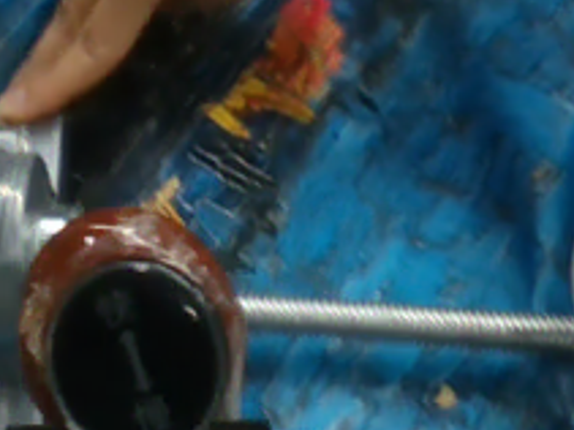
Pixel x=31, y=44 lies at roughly 54.9 centimeters from the camera.
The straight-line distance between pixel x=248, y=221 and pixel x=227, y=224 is 0.9 centimeters.
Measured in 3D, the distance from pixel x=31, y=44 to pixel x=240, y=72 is 9.7 centimeters.
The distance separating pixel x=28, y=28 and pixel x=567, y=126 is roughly 24.2 centimeters.
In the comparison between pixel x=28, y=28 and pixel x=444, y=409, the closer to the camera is pixel x=444, y=409.
